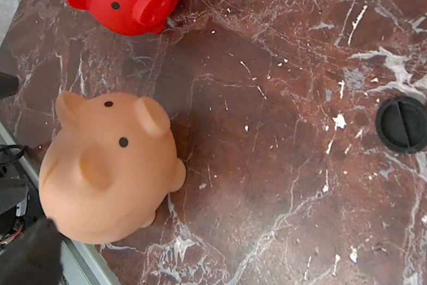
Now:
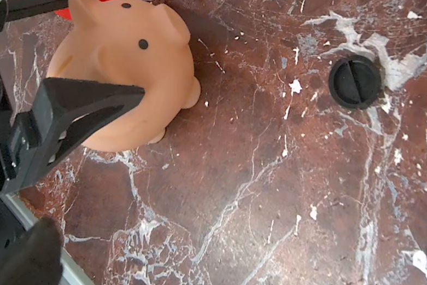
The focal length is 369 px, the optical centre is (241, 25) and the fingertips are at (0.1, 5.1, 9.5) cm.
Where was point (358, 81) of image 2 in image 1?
[407, 123]
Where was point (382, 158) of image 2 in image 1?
out of view
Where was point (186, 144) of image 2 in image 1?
[224, 167]
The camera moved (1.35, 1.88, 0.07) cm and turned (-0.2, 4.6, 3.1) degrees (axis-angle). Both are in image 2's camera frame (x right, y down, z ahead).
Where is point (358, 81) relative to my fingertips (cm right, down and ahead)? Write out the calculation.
In image 1: (407, 123)
Lens distortion: small, but non-square pixels can throw off triangulation
Depth by eye ≈ 25.9 cm
Right of the camera ≈ 8.2 cm
Down from the camera ≈ 3.7 cm
From the fingertips = (right, down, depth) − fingertips = (8.2, 3.7, 25.9) − (0.1, 5.1, 9.5) = (8.1, -1.4, 16.4) cm
If I closed now, would that point be between the fingertips? no
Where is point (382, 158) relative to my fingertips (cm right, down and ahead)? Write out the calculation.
In image 1: out of view, so can't triangulate
Depth by eye ≈ 24.0 cm
Right of the camera ≈ 9.2 cm
Down from the camera ≈ 8.1 cm
From the fingertips = (right, down, depth) − fingertips = (9.2, 8.1, 24.0) − (0.1, 5.1, 9.5) = (9.1, 3.0, 14.5) cm
If I closed now, would that point be between the fingertips? no
